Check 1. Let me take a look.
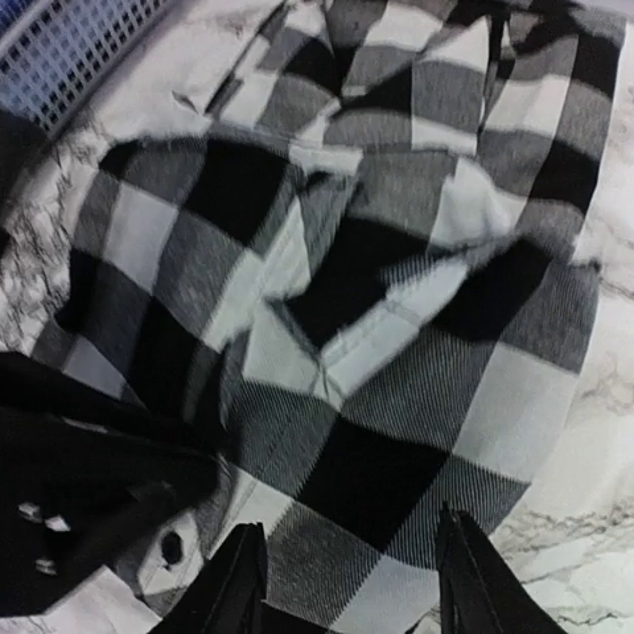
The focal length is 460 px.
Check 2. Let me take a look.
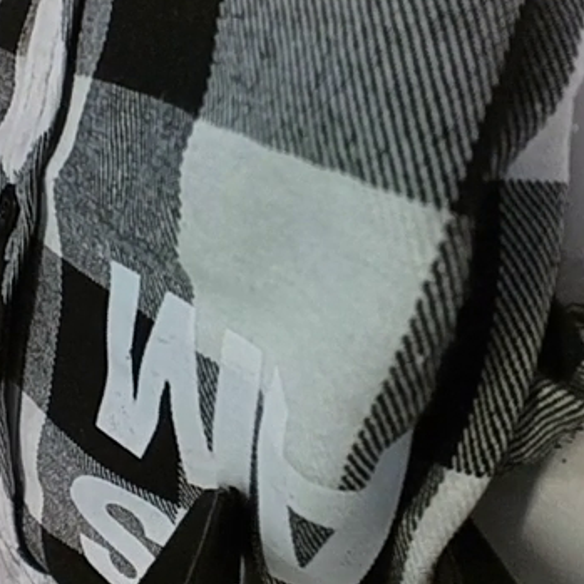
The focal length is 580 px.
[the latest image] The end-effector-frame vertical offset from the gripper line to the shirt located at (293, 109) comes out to 7.1 centimeters up.
